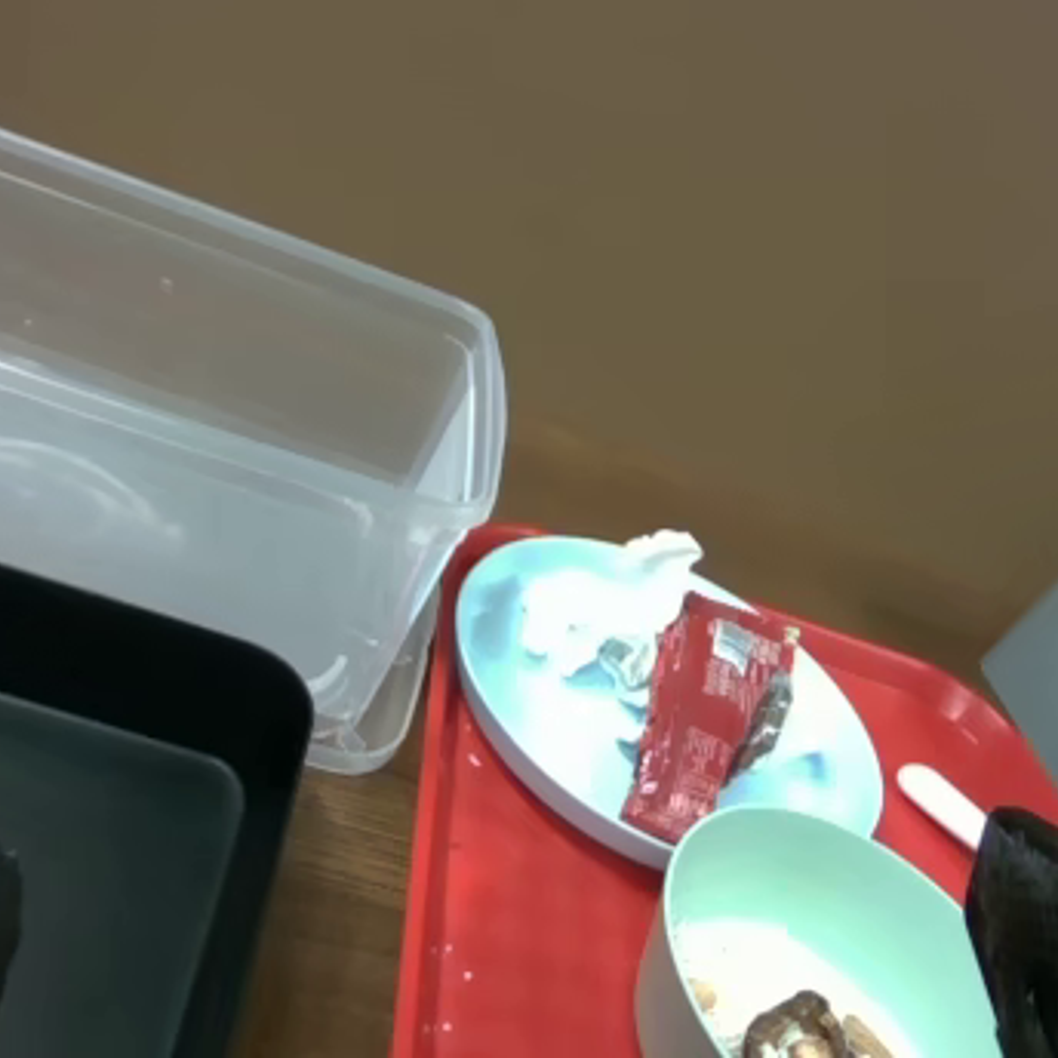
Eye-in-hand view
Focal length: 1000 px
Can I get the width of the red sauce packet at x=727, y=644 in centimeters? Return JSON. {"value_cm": 3.7}
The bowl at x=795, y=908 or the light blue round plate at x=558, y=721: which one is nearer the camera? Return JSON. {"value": "bowl"}
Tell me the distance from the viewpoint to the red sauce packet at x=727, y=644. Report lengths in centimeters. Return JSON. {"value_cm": 40.1}
